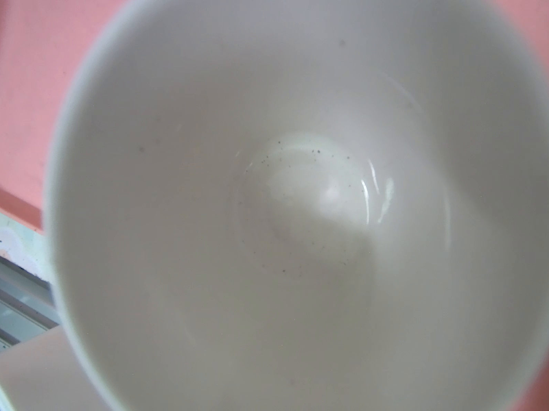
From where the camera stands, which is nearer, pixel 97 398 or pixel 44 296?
pixel 97 398

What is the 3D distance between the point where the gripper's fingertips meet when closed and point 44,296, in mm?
201

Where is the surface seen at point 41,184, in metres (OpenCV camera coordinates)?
(-0.160, -0.014, 0.170)

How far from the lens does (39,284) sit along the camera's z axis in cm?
18.5

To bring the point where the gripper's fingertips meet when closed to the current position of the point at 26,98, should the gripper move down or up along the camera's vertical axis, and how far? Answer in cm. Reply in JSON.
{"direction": "up", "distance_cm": 12.3}

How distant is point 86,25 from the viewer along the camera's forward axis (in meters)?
0.155

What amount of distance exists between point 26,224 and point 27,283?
0.052m

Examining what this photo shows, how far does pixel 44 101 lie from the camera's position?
165 millimetres

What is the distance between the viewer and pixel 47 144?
16.7cm

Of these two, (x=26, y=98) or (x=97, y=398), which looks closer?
(x=97, y=398)

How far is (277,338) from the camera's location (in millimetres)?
96

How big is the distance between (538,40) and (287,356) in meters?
0.164

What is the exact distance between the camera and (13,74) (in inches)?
6.69

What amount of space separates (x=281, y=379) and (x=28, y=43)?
24.0 centimetres

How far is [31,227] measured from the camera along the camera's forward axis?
16.7 centimetres

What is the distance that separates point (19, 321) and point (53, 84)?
0.170 meters

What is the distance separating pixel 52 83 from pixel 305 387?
8.66 inches

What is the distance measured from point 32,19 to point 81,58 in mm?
44

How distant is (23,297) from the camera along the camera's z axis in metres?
0.186

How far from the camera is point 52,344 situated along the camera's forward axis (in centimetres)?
12.7

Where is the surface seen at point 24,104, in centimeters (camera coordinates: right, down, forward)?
(-16.8, -6.3, 16.9)

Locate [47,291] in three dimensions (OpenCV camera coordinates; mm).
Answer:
(-173, 62, 184)

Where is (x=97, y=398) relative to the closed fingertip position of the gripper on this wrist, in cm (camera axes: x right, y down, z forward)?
(-9.8, 4.1, 3.2)
